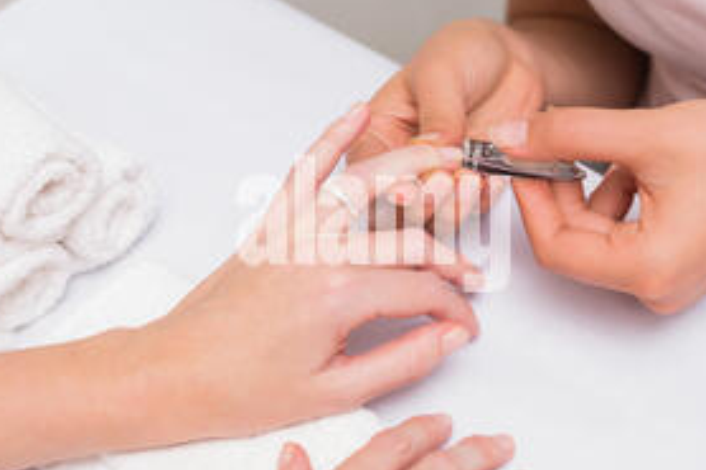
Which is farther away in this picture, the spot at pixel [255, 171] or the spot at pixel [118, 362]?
the spot at pixel [255, 171]
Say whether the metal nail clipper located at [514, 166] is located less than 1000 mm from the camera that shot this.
yep
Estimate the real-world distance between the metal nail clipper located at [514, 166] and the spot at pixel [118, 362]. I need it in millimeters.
191 mm
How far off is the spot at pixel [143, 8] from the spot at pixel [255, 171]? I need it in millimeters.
144 mm
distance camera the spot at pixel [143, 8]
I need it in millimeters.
891 mm
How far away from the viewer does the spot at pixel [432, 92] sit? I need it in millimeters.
775 mm
